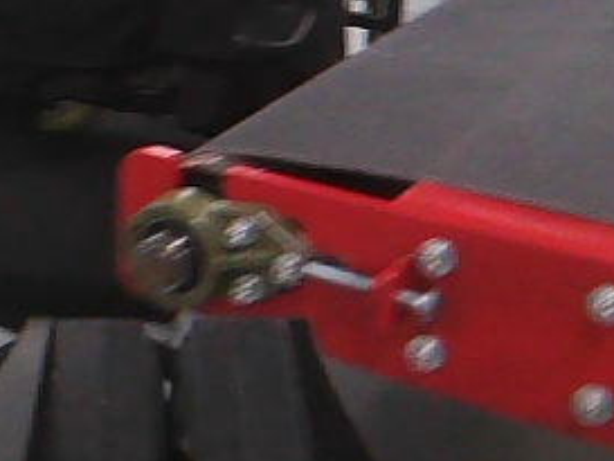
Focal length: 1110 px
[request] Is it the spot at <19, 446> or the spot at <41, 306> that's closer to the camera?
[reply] spot at <19, 446>
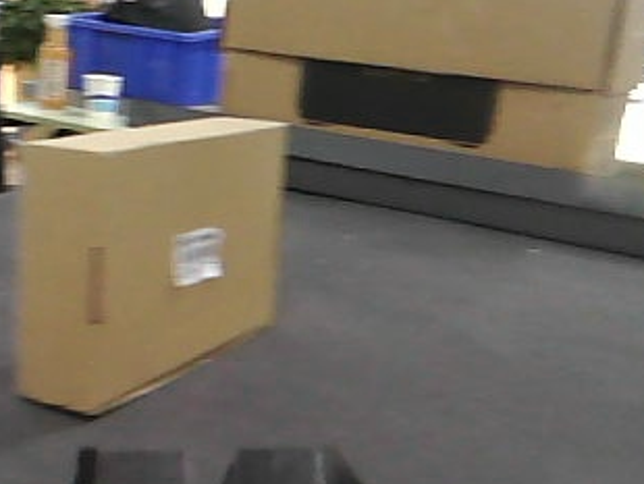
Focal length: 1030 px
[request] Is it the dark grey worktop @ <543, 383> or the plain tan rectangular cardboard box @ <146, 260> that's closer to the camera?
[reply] plain tan rectangular cardboard box
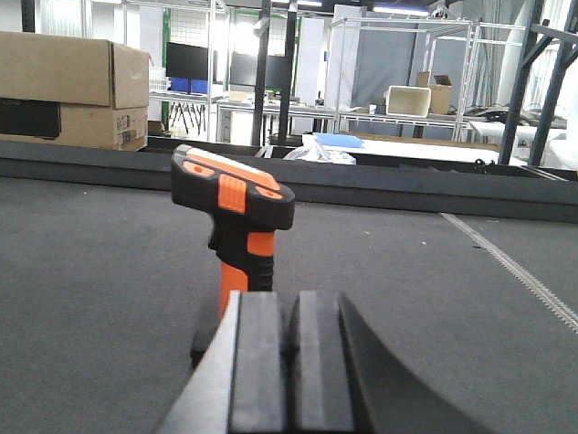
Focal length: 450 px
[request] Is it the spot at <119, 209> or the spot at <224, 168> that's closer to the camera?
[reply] spot at <224, 168>
